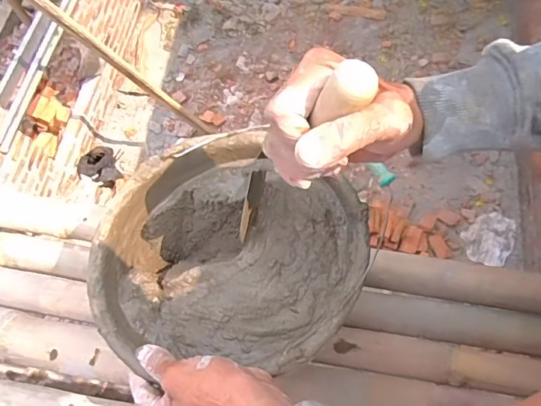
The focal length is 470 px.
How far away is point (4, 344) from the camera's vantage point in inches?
24.19

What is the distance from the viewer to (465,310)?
64.9 cm

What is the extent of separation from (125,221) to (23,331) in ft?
0.83

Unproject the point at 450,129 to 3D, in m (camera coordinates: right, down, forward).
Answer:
(0.129, -0.053, 0.336)

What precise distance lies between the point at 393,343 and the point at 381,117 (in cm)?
43.4

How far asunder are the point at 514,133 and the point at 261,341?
0.29 m

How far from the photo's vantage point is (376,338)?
0.63 meters

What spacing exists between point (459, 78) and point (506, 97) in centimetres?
3.4

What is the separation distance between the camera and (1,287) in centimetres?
68.0

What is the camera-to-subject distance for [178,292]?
501 millimetres

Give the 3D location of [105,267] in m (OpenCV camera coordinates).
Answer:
(-0.170, 0.067, 0.482)

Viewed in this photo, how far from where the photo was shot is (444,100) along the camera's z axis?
1.061ft

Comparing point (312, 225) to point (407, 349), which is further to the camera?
point (407, 349)

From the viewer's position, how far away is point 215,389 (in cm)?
37.6

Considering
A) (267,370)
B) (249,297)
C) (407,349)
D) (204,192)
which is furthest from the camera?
(407,349)

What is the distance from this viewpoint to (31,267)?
0.71 meters

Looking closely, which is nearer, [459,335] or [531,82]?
[531,82]

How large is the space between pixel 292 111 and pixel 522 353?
0.53 m

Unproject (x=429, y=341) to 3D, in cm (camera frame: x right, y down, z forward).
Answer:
(21.6, 18.7, 63.4)

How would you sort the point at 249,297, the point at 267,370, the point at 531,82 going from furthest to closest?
the point at 249,297 → the point at 267,370 → the point at 531,82

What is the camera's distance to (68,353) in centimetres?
61.3

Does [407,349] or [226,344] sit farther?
[407,349]
